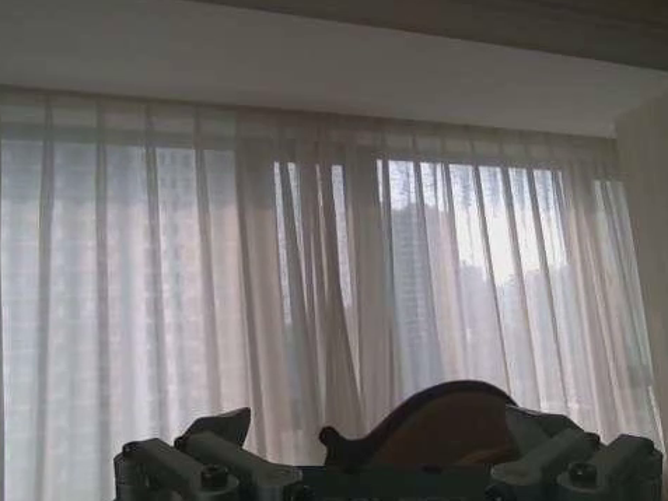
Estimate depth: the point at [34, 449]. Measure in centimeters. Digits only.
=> 205.3
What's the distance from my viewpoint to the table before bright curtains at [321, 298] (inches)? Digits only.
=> 100.4
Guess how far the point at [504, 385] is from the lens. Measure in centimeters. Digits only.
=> 275.1
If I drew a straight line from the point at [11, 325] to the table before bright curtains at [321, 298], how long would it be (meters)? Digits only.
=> 1.253
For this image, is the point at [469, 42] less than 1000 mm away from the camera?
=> no
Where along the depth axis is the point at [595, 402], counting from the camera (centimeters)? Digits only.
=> 295.8
